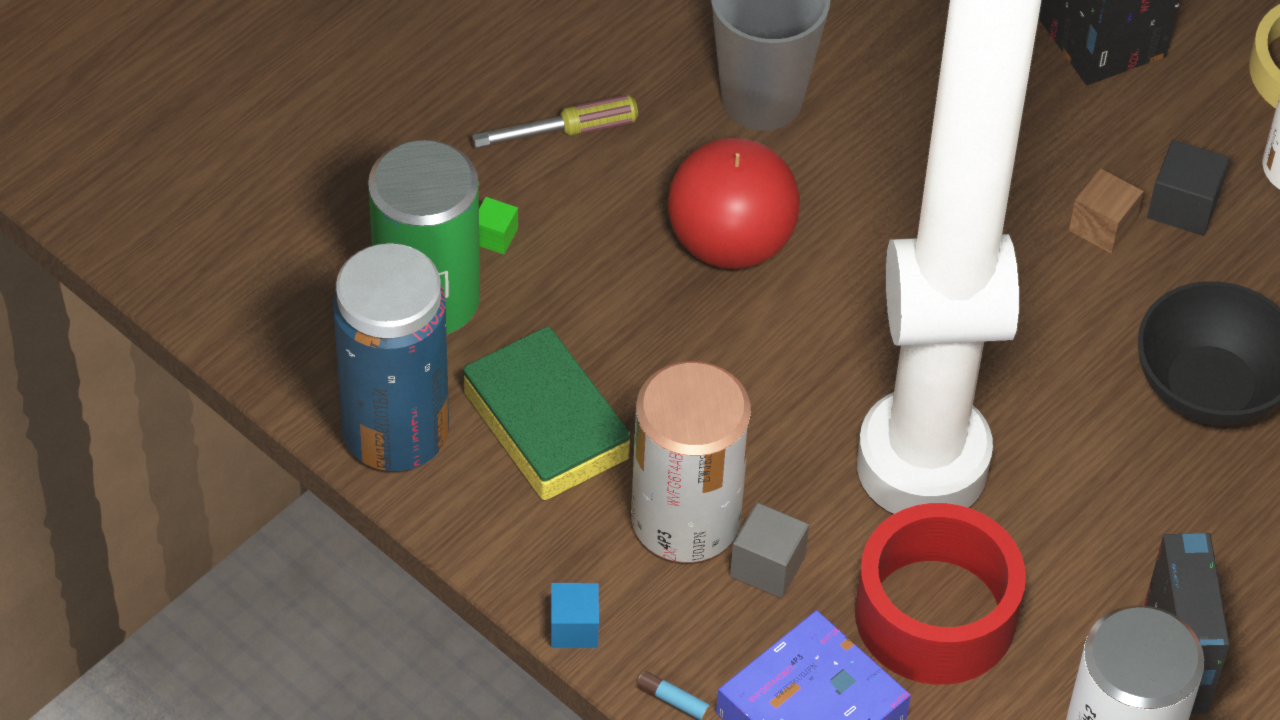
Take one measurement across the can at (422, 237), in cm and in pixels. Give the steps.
True size ≈ 6.4 cm
Edge pixels: (372, 238), (478, 236)
Size in pixels = √((478 − 372)² + (238 − 236)²) = 106 px
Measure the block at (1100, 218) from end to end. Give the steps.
True size ≈ 4.4 cm
Edge pixels: (1089, 241), (1122, 180)
Size in pixels = √((1122 − 1089)² + (241 − 180)²) = 69 px
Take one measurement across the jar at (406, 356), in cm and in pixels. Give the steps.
True size ≈ 6.4 cm
Edge pixels: (337, 359), (446, 355)
Size in pixels = √((446 − 337)² + (359 − 355)²) = 109 px
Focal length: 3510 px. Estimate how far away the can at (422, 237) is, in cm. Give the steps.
Distance from the camera = focal length × true size ÷ size in pixels = 3510 × 6.4 ÷ 106 = 211.9 cm
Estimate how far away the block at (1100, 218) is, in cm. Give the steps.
Distance from the camera = focal length × true size ÷ size in pixels = 3510 × 4.4 ÷ 69 = 223.8 cm
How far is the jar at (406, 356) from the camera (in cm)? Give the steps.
Distance from the camera = focal length × true size ÷ size in pixels = 3510 × 6.4 ÷ 109 = 206.1 cm
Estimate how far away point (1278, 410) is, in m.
2.176
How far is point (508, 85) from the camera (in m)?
2.313
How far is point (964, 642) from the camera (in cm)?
201.7
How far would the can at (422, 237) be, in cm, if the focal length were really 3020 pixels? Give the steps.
Distance from the camera = focal length × true size ÷ size in pixels = 3020 × 6.4 ÷ 106 = 182.3 cm
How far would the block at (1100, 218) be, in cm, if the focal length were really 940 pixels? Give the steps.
Distance from the camera = focal length × true size ÷ size in pixels = 940 × 4.4 ÷ 69 = 59.9 cm
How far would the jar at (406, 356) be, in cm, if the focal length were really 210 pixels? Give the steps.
Distance from the camera = focal length × true size ÷ size in pixels = 210 × 6.4 ÷ 109 = 12.3 cm
